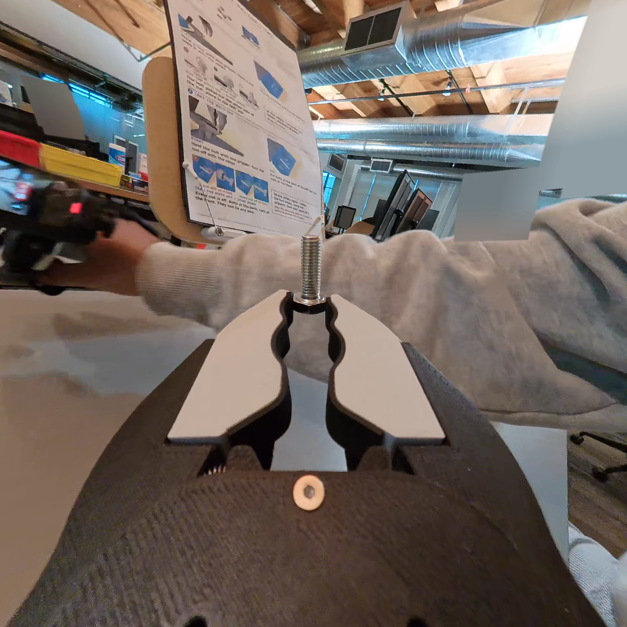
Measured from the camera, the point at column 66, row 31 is 471.5 cm away.
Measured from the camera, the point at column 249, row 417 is 6.8 cm away.
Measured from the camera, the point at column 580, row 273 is 17.6 cm away.
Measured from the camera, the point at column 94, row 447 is 19.0 cm away.
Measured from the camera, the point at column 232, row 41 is 42.9 cm away.
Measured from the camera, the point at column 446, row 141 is 468.7 cm away.
